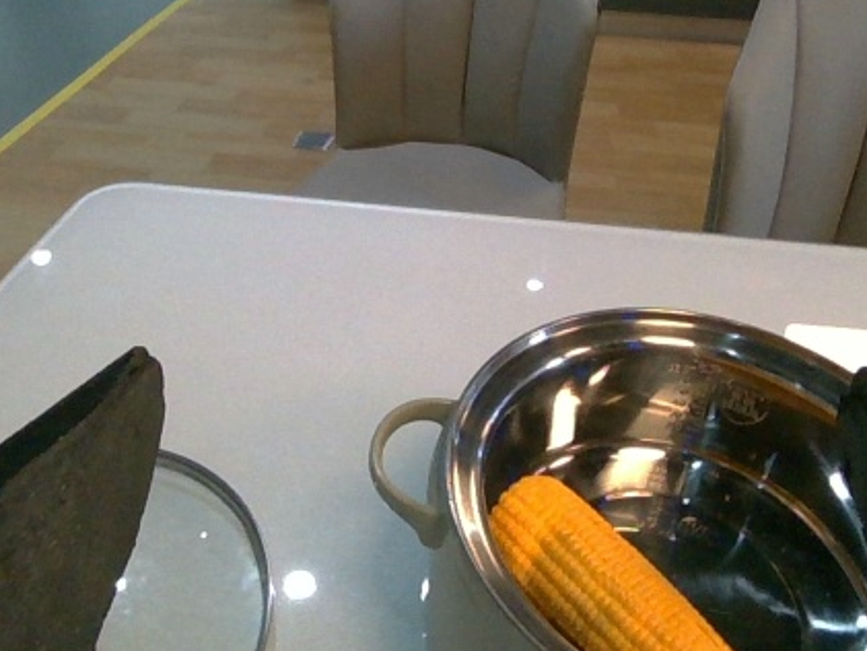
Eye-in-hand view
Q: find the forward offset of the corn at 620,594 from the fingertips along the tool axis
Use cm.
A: 13.7 centimeters
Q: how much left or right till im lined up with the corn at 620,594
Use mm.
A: right by 73 millimeters
